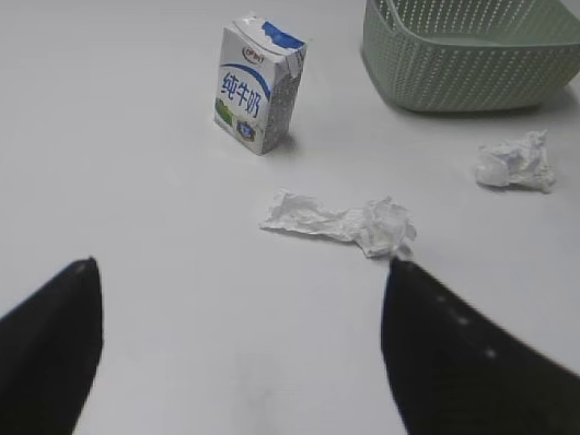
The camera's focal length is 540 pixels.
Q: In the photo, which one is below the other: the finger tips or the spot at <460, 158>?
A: The finger tips appear below the spot at <460, 158> in the photo.
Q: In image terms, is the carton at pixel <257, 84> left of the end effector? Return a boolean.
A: False
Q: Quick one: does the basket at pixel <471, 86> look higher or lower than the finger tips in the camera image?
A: In the camera image, the basket at pixel <471, 86> appears higher than the finger tips.
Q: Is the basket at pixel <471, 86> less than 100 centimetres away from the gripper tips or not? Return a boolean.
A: True
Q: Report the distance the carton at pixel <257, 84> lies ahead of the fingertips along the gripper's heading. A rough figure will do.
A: I'd say 28 centimetres.
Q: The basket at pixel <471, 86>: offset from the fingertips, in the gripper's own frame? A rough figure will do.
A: It's 21 centimetres to the right, 4 centimetres down and 37 centimetres forward.
